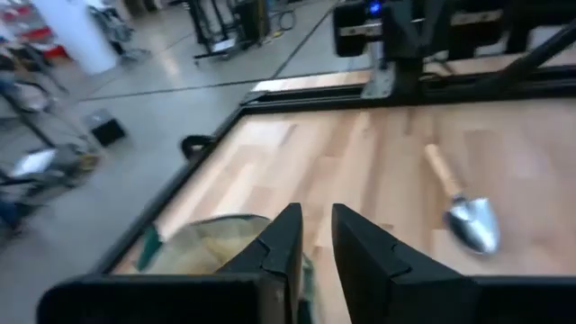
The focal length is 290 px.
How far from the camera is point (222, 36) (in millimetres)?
4298

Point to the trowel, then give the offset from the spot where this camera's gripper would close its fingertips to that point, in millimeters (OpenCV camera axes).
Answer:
(463,202), offset (193, 26, 229)

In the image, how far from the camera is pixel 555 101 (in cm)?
43.9

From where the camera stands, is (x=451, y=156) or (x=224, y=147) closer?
(x=451, y=156)

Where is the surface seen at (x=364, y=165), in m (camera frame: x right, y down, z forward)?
(0.112, 0.001, 0.444)

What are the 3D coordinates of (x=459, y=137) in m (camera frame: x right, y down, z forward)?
(0.255, -0.041, 0.436)

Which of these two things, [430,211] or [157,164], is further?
[157,164]

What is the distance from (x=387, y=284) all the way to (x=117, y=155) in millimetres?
3071

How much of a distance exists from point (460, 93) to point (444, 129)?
0.088m

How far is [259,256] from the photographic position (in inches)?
2.59

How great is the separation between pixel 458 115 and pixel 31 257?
2470 millimetres

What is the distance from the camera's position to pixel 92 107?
387.8 cm

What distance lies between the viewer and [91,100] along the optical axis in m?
4.126

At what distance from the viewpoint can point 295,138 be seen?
1.820 feet

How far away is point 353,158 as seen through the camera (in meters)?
0.462

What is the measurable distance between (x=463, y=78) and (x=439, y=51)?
0.795ft

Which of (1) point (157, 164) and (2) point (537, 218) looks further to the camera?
(1) point (157, 164)

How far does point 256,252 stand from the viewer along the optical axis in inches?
2.69
